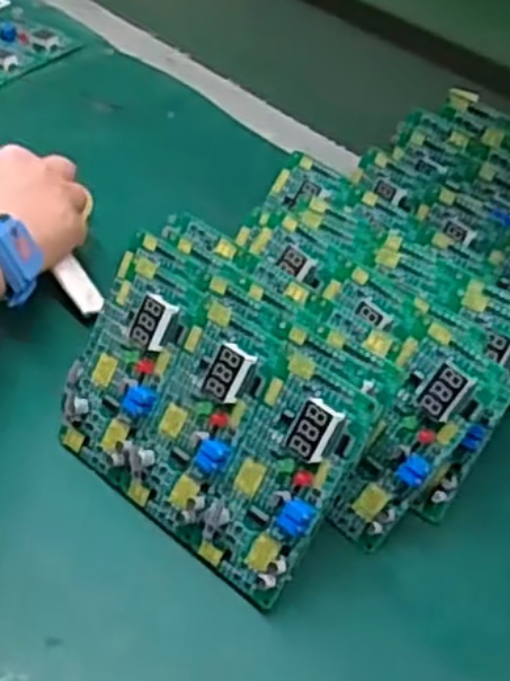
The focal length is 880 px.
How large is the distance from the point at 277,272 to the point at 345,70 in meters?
0.81

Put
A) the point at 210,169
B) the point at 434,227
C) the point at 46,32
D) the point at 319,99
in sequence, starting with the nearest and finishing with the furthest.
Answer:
1. the point at 434,227
2. the point at 210,169
3. the point at 46,32
4. the point at 319,99

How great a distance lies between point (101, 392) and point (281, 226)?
0.12 m

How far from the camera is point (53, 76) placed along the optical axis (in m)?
0.76

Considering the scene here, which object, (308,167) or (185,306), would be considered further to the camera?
(308,167)

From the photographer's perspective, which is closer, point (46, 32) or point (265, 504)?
point (265, 504)

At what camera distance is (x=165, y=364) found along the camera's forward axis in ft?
1.38

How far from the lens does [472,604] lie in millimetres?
392

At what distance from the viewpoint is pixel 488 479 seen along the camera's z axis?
1.444 feet

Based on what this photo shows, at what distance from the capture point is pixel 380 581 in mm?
400

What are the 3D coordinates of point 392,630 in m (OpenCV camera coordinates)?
(0.060, 0.127, 0.380)

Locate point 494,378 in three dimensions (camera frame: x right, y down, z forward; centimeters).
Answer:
(10.6, 1.7, 39.4)

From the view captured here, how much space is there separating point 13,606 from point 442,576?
0.645 feet

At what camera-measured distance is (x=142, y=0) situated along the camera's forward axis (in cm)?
128.3

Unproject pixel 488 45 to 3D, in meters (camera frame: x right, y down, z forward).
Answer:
(0.245, -0.309, 0.975)

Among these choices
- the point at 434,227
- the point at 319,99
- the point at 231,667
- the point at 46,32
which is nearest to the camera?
the point at 231,667

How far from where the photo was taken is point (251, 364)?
39.1 centimetres

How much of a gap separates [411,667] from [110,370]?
0.20m

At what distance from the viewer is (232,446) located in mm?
395

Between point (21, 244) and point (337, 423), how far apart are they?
214 mm

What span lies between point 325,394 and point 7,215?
0.23m

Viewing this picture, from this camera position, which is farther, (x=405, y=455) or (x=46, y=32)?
(x=46, y=32)

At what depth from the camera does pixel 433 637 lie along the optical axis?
0.38 meters
